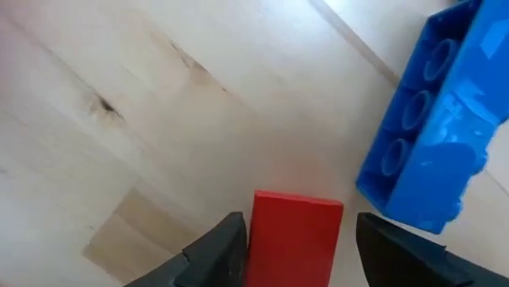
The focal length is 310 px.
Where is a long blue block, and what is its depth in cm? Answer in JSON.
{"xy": [453, 113], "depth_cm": 8.4}
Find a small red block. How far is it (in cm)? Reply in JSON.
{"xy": [292, 245], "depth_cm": 10.9}
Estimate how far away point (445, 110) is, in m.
0.084
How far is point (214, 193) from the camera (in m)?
0.122
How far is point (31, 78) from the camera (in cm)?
10.9
